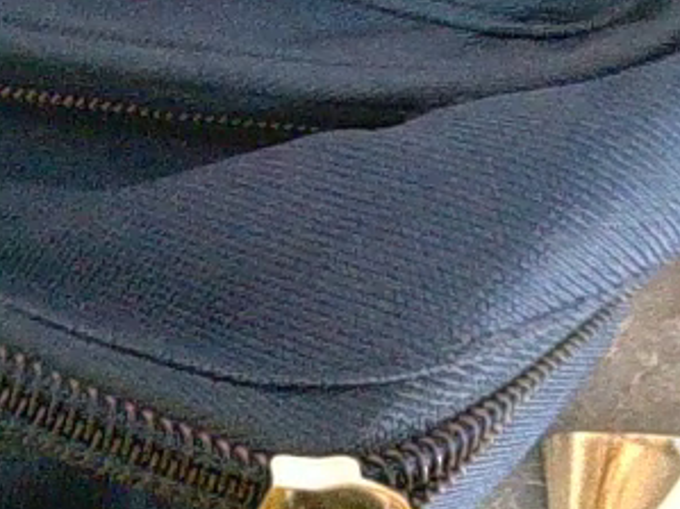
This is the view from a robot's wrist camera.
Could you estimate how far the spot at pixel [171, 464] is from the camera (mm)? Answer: ~92 millimetres
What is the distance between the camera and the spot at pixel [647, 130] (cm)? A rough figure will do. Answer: ~11 centimetres
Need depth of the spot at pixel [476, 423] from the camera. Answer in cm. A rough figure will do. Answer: ~10 centimetres
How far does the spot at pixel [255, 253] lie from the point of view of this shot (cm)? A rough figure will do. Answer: ~11 centimetres
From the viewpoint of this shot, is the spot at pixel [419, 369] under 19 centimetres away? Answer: yes
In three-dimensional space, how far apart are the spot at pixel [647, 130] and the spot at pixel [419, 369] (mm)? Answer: ~46 millimetres
